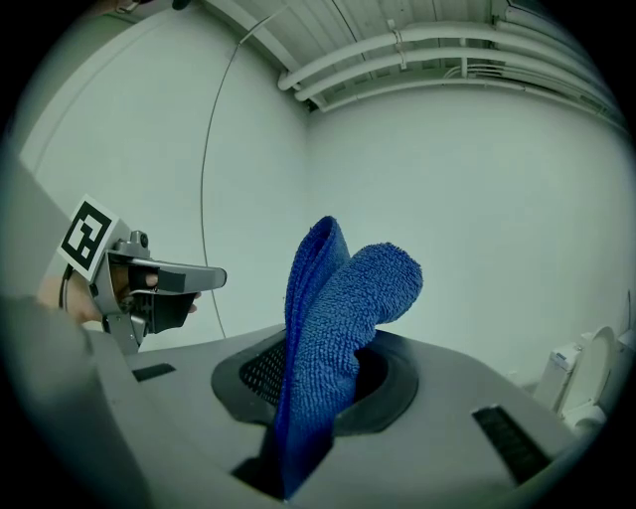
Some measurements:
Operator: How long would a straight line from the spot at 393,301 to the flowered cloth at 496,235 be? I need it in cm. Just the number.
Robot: Not in frame.
Operator: Find the cloth. Give the pixel, then the depth in cm.
Robot: 338,307, 6 centimetres
